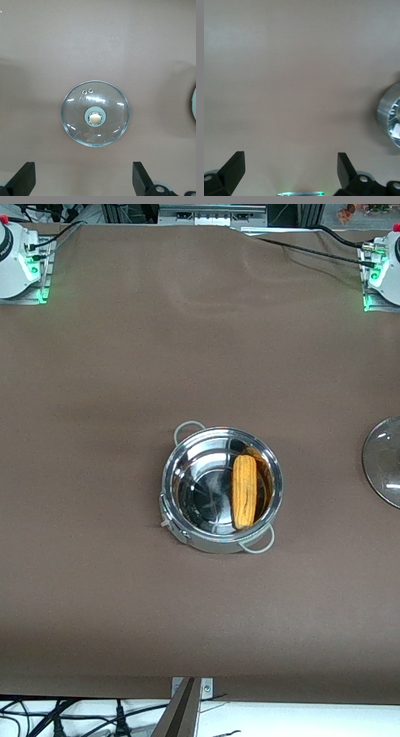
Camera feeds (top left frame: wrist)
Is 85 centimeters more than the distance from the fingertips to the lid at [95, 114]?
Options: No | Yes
Yes
